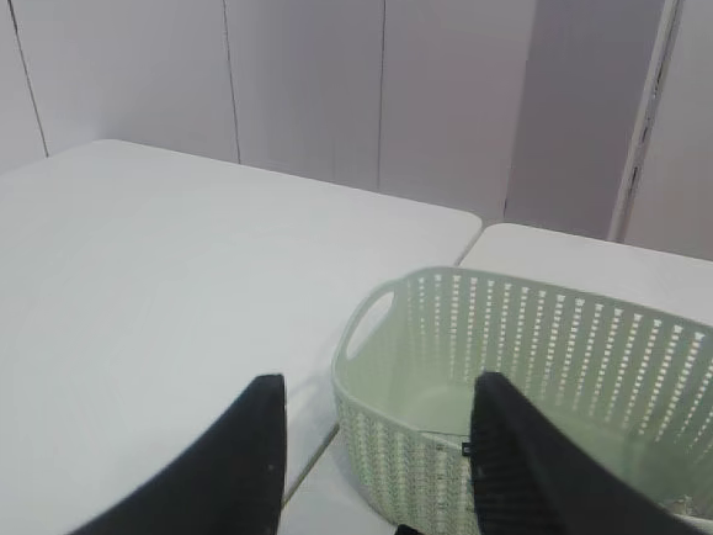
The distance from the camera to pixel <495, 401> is 0.3 feet.
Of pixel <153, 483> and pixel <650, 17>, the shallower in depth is pixel <153, 483>.
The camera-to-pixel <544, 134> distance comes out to 5.2 feet.
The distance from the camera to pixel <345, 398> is 1.1 feet.
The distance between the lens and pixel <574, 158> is 5.1 feet.
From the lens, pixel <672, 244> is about 5.0 feet away.
